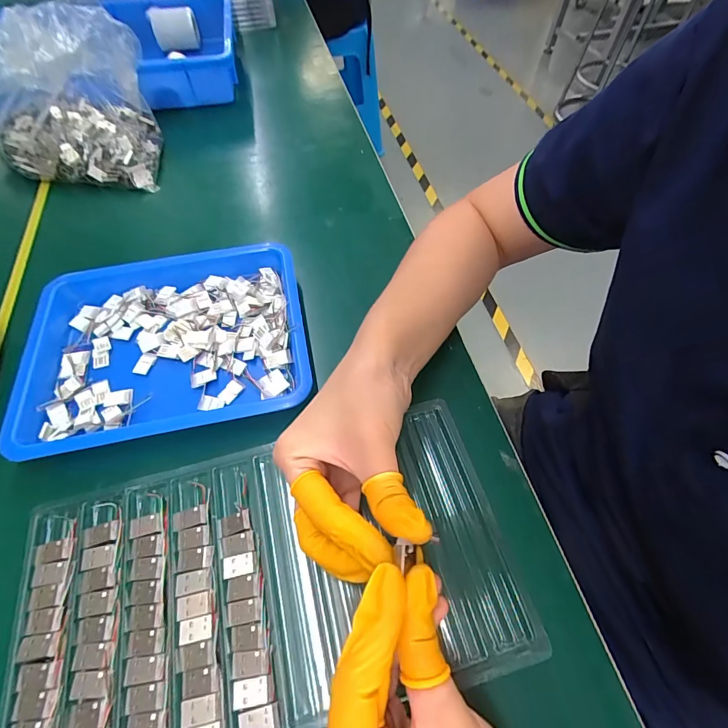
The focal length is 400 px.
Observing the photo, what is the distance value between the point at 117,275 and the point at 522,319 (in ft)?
3.556

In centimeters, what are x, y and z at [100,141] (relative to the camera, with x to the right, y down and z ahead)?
(-30.6, -26.0, 45.6)

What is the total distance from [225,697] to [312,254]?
0.344 meters

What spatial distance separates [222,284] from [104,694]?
0.290 meters

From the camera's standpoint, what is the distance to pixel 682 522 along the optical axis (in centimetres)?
25.7

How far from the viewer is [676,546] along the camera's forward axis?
27.0cm

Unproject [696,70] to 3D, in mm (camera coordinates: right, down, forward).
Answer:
(161, -142, 187)

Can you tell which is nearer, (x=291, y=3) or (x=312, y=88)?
(x=312, y=88)

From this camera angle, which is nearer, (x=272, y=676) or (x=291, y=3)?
(x=272, y=676)

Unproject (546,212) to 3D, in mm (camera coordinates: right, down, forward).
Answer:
(134, -112, 290)

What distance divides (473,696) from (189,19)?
88.5cm

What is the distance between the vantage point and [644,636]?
33.4 cm

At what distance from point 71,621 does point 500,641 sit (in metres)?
0.248

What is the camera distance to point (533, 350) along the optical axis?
1.197 meters

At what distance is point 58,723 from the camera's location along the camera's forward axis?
0.721 feet

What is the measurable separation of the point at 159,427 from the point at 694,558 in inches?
14.05

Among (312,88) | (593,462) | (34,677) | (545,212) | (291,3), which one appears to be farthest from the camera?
(291,3)

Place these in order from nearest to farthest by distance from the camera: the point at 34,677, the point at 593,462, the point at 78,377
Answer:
1. the point at 34,677
2. the point at 78,377
3. the point at 593,462

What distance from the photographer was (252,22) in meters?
0.695

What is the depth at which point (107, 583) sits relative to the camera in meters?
0.250

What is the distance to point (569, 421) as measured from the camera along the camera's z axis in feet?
1.400

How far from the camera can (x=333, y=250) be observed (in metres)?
0.410

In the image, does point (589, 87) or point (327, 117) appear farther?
point (589, 87)
